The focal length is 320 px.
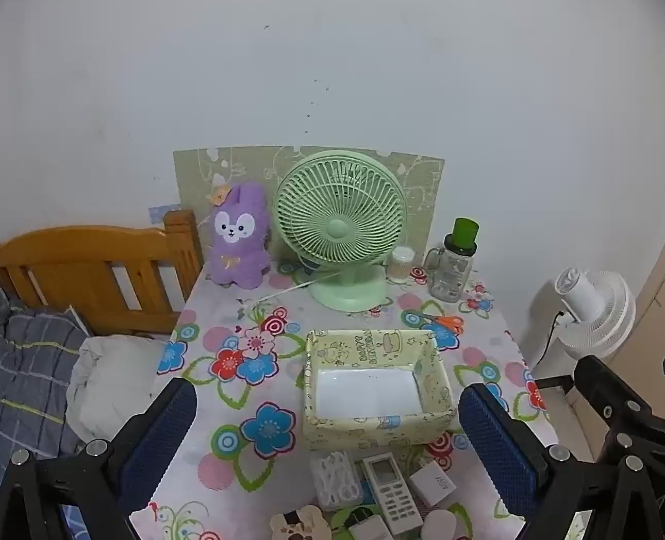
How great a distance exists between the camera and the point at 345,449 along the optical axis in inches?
15.74

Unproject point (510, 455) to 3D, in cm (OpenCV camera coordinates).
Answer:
(5.1, 5.1, 6.7)

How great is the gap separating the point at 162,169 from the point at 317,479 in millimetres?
689

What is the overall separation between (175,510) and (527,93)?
101.1cm

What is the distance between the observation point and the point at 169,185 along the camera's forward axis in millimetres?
648

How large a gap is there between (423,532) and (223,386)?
0.383 meters

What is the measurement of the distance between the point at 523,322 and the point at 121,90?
1351mm

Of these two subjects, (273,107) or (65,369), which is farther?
(65,369)

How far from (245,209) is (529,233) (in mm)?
738

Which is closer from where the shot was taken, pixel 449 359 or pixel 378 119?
pixel 449 359

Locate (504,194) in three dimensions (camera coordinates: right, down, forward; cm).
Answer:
(42.9, -19.3, 69.1)

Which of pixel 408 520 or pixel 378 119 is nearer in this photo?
pixel 408 520

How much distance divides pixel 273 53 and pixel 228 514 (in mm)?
766

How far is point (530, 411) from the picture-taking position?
449 mm

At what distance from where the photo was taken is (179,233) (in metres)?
0.674

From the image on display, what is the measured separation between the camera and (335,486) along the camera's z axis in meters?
0.348

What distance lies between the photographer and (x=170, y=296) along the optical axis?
82.5 centimetres

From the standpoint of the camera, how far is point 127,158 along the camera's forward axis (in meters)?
0.596

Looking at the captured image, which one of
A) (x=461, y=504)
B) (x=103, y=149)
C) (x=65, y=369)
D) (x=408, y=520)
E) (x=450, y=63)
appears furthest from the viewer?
(x=65, y=369)

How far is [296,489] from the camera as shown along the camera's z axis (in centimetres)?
35.0

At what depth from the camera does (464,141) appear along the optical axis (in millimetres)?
619

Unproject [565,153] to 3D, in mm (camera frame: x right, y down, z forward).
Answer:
(599, -311, 615)

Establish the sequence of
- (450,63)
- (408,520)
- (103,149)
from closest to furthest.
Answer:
(408,520), (450,63), (103,149)
